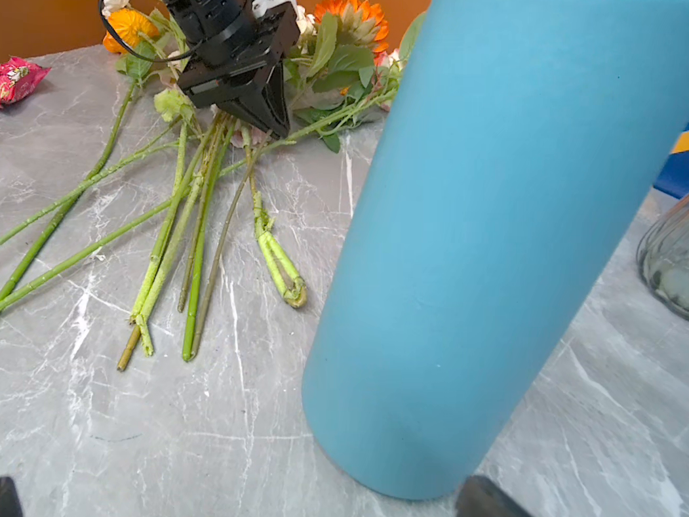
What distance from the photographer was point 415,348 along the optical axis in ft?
0.573

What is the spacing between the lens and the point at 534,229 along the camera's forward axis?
14.3 centimetres

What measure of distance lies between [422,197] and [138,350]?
0.202 metres

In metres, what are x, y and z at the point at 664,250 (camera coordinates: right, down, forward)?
(0.234, -0.006, 0.406)

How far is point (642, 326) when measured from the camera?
38.2 cm

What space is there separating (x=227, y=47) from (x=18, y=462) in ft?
0.973

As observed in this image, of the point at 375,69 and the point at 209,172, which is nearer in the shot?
the point at 209,172

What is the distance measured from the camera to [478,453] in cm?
22.5

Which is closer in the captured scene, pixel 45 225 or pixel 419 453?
pixel 419 453

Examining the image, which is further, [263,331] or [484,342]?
[263,331]

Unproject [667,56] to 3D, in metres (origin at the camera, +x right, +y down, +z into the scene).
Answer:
(0.070, -0.043, 0.119)

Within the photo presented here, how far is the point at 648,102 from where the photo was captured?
4.93 inches

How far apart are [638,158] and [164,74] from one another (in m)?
0.489

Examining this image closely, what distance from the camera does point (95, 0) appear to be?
23.47 inches

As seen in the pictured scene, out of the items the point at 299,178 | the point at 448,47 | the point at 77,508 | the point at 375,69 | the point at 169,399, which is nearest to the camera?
the point at 448,47

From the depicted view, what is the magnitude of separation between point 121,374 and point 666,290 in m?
0.402

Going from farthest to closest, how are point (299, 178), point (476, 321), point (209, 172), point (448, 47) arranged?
point (299, 178)
point (209, 172)
point (476, 321)
point (448, 47)

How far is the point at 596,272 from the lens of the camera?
6.54 inches

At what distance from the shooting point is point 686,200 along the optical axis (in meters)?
0.401

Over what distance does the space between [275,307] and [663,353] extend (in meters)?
0.268

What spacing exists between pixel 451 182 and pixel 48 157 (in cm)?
39.4

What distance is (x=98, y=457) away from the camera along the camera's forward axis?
0.691ft

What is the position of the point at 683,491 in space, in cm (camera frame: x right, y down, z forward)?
(17.4, 11.6, 29.1)
